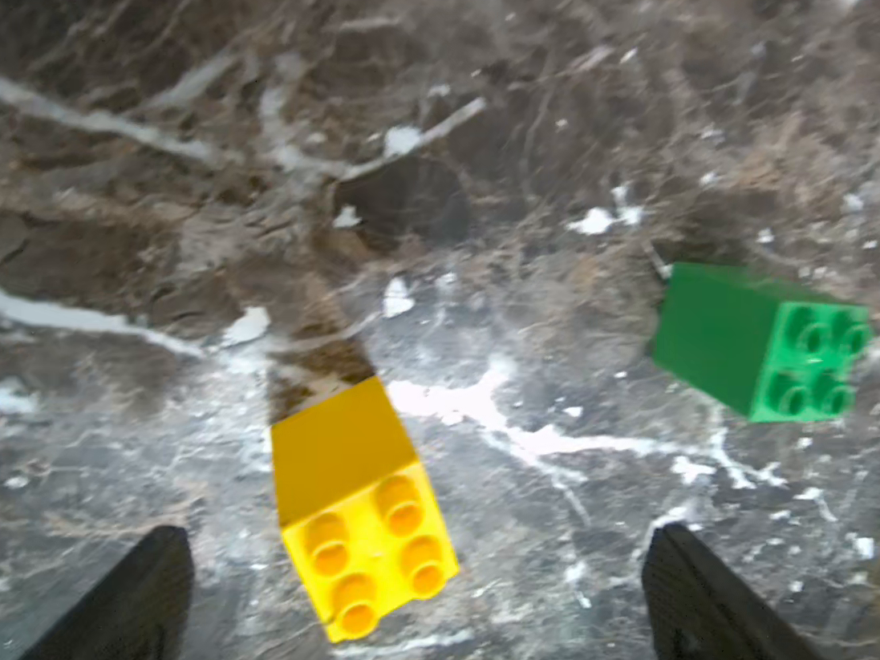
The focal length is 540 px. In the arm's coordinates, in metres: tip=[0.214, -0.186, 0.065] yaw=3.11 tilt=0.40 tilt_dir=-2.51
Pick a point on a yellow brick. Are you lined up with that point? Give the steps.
Yellow brick: at (363, 529)
Going straight down, the gripper lands at: (385, 491)
Error right in the image ≈ -0.005 m
Error up in the image ≈ -0.007 m
Image right, in the arm's axes = (cos(yaw), sin(yaw)) = (cos(3.11), sin(3.11)) = (-1.000, 0.032)
Image up, in the arm's axes = (-sin(yaw), cos(yaw)) = (-0.032, -1.000)
Move = error right * image right + error up * image up = -0.005 * (-1.000, 0.032) + (-0.007) * (-0.032, -1.000) = (0.005, 0.007) m
Target = tip + move = (0.214, -0.186) + (0.005, 0.007) = (0.219, -0.179) m
Length of the move = sqrt(0.005^2 + 0.007^2) = 0.009 m
Lined up (within 0.02 m)? 0.009 < 0.02, so yes
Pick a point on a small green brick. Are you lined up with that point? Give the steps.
Small green brick: at (764, 342)
Going straight down, the gripper lands at: (385, 491)
Error right in the image ≈ 0.103 m
Error up in the image ≈ 0.017 m
Image right, in the arm's axes = (cos(yaw), sin(yaw)) = (cos(3.11), sin(3.11)) = (-1.000, 0.032)
Image up, in the arm's axes = (-sin(yaw), cos(yaw)) = (-0.032, -1.000)
Move = error right * image right + error up * image up = 0.103 * (-1.000, 0.032) + 0.017 * (-0.032, -1.000) = (-0.104, -0.014) m
Target = tip + move = (0.214, -0.186) + (-0.104, -0.014) = (0.110, -0.200) m
Length of the move = sqrt((-0.104)^2 + (-0.014)^2) = 0.105 m
Lined up (within 0.02 m)? 0.105 >= 0.02, so no
